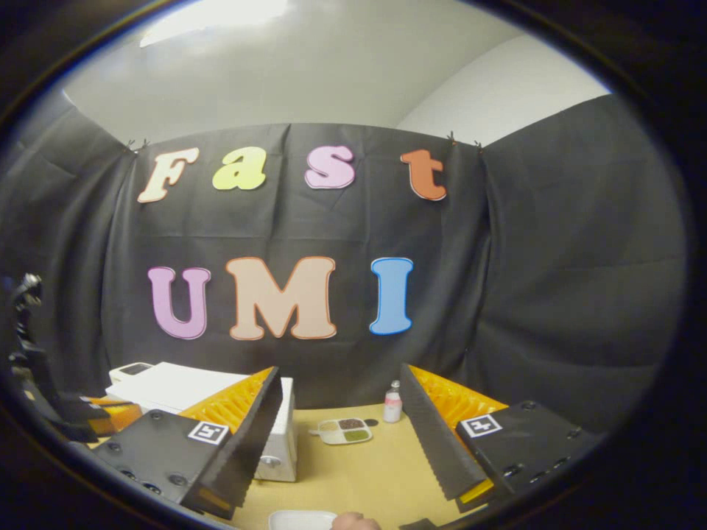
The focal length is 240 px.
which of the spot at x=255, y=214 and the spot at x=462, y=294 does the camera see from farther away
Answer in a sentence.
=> It's the spot at x=462, y=294.
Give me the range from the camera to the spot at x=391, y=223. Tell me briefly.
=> About 86.9 centimeters.
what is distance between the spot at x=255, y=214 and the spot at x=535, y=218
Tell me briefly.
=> 105.8 centimeters or so.
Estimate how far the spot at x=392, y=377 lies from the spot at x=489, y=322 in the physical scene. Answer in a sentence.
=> I get 47.7 centimeters.
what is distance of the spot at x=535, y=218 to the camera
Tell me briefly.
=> Depth: 70.1 centimeters.
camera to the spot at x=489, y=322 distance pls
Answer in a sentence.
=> The depth is 85.6 centimeters.
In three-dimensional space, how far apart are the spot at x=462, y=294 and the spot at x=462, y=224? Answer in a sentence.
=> It's about 32.9 centimeters.
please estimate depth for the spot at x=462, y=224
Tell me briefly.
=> Roughly 92.2 centimeters.
